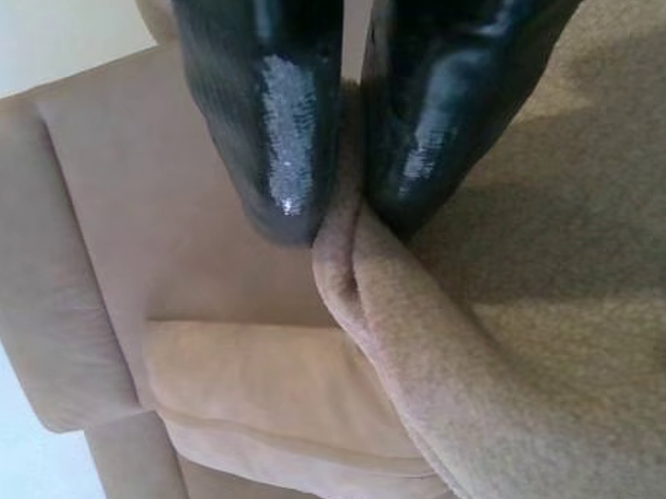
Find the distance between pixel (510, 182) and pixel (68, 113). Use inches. Somewhere around 38.1 in.
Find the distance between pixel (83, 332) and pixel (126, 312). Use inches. Somewhere around 3.4 in.
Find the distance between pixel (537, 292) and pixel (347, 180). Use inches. Somewhere around 1.3 in.
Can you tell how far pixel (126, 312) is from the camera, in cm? Somewhere near 97.8 cm.
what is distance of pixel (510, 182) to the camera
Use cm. Pixel (510, 182) sits about 10.2 cm away.
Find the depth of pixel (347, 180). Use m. Maybe 0.082 m.
